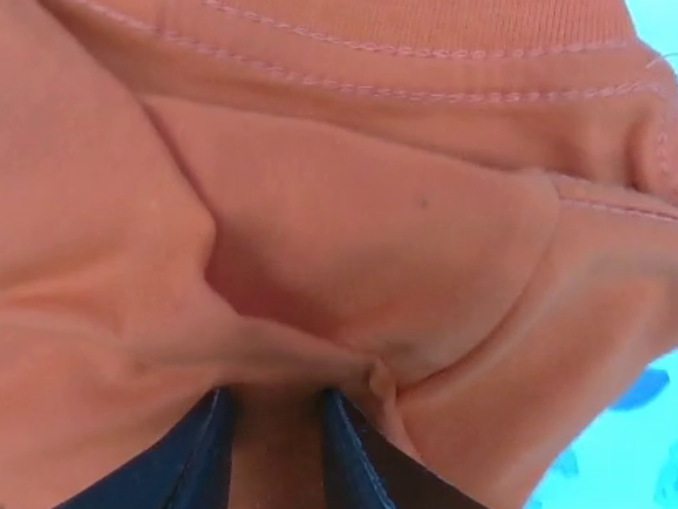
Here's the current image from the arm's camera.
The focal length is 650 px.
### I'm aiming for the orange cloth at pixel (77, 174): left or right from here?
left

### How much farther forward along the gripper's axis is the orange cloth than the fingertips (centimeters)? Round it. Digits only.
3

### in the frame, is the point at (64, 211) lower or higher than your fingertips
higher

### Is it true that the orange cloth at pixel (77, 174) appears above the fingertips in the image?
yes

